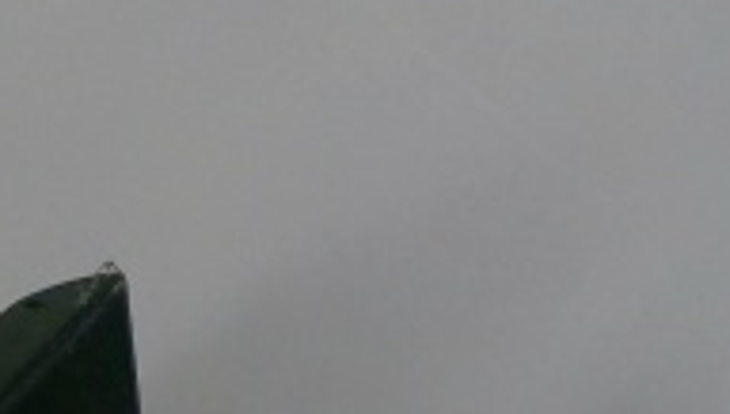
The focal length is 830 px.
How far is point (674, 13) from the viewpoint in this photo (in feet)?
0.731

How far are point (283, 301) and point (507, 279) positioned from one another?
2.05 inches

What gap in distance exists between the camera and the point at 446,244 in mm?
191

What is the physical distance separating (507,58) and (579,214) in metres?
0.059

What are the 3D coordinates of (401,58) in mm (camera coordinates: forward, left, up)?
(237, -11, 42)

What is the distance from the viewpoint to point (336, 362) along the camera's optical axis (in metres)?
0.178

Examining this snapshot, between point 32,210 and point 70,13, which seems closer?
point 32,210

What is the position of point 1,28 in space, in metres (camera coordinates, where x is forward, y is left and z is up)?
(0.298, 0.128, 0.063)

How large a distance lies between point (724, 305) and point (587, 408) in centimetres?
3.6

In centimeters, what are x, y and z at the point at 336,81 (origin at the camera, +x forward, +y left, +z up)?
(23.8, 0.8, 3.5)

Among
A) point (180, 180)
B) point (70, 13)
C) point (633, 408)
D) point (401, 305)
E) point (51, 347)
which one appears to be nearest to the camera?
point (51, 347)

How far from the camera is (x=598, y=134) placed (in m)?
0.202

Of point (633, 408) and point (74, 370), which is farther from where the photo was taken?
point (633, 408)

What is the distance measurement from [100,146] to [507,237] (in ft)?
0.411

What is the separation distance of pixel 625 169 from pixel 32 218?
15.8 cm

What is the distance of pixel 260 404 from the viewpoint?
0.576ft

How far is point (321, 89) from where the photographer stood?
0.237 metres

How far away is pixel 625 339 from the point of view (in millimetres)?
165

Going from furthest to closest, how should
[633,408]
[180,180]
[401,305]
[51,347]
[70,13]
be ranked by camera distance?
[70,13] > [180,180] > [401,305] > [633,408] > [51,347]

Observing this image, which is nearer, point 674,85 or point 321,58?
point 674,85

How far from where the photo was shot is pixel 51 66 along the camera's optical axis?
27.6 centimetres

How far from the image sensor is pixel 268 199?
0.214 m

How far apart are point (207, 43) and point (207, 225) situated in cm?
7.6
